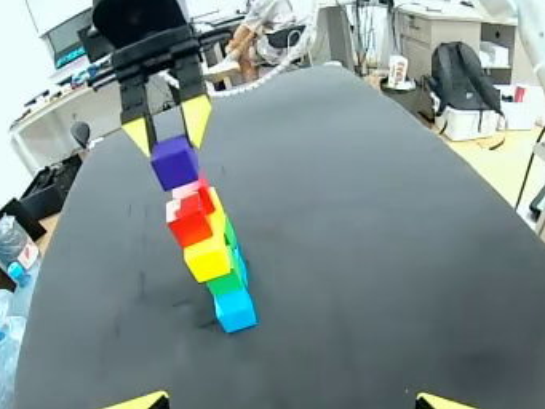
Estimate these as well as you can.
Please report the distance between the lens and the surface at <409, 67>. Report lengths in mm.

2025 millimeters

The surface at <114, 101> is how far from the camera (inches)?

116.9 inches

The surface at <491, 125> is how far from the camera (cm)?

173.3 centimeters

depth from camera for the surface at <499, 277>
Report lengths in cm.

28.2 centimeters

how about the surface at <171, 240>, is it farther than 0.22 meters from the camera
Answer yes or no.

yes

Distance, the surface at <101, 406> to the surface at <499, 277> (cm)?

43.1 centimeters

